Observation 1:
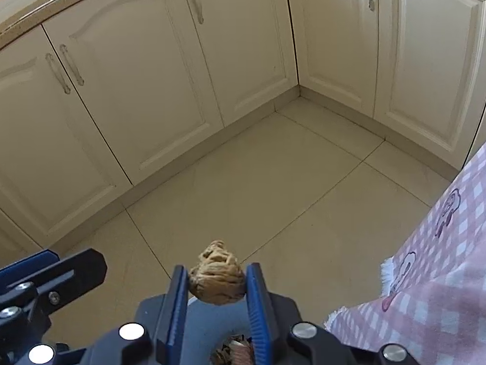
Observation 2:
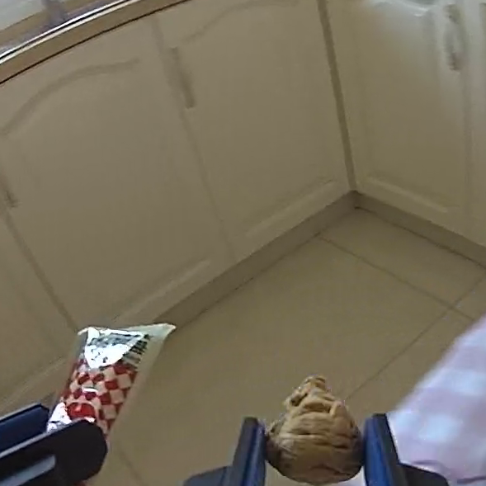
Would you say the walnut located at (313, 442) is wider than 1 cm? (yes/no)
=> yes
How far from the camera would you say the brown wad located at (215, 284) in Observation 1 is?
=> roughly 11.8 cm
